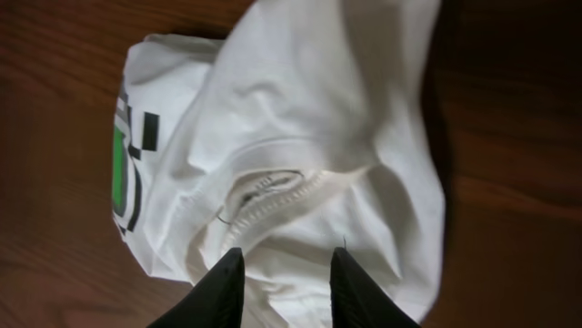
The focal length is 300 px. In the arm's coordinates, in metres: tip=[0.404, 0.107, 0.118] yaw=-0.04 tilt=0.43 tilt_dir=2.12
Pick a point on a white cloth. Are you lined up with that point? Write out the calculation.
White cloth: pixel (289, 158)
Spot straight below the gripper: (322, 213)
Gap right in the picture ~ -0.015 m
Gap up in the picture ~ 0.032 m
Picture right, in the arm's axes = (cos(yaw), sin(yaw)) = (cos(-0.04), sin(-0.04)) = (0.999, -0.040)
Picture up, in the arm's axes = (-sin(yaw), cos(yaw)) = (0.040, 0.999)
Move = gap right * picture right + gap up * picture up = -0.015 * (0.999, -0.040) + 0.032 * (0.040, 0.999) = (-0.014, 0.033) m
Goal = tip + move = (0.404, 0.107) + (-0.014, 0.033) = (0.390, 0.140) m
Length of the move = sqrt((-0.014)**2 + 0.033**2) = 0.036 m
Lined up (within 0.02 m)? 0.036 >= 0.02, so no
